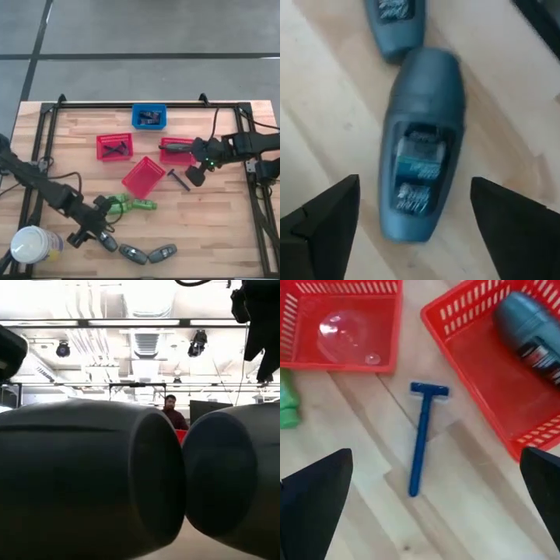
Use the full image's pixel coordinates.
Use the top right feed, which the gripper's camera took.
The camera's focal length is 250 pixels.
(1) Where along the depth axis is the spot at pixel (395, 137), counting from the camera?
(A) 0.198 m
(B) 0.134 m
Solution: B
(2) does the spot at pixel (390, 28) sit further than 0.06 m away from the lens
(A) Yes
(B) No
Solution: A
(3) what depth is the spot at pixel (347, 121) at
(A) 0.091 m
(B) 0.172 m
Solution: B
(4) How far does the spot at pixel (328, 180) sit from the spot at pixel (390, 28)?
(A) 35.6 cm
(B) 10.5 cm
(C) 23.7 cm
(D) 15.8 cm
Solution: B
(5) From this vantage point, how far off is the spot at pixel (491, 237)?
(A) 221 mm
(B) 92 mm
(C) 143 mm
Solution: B
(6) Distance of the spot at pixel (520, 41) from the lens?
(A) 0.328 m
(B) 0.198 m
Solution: B
